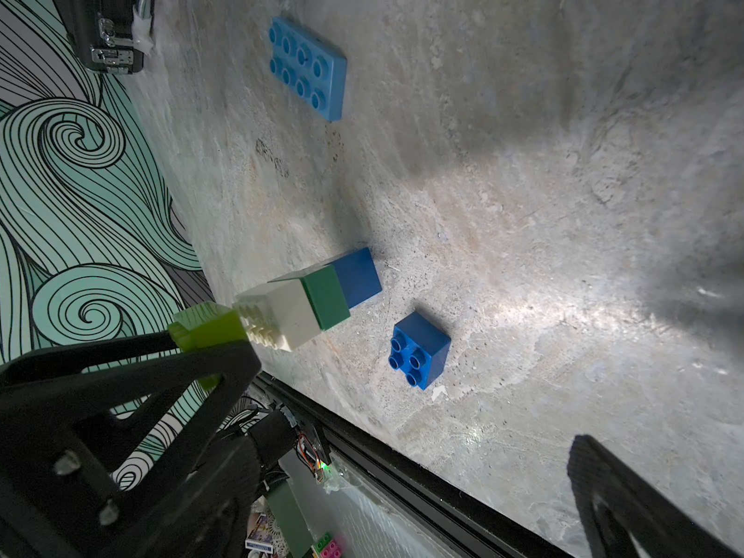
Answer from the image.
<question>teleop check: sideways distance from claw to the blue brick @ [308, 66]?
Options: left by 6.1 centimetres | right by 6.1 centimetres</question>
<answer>left by 6.1 centimetres</answer>
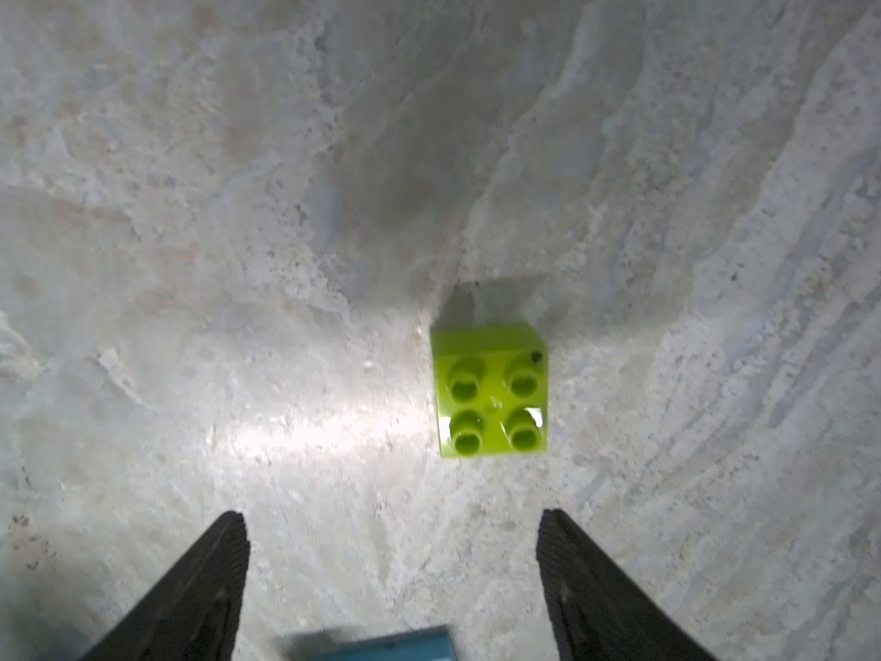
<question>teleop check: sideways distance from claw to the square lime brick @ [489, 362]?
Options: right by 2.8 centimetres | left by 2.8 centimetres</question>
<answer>right by 2.8 centimetres</answer>
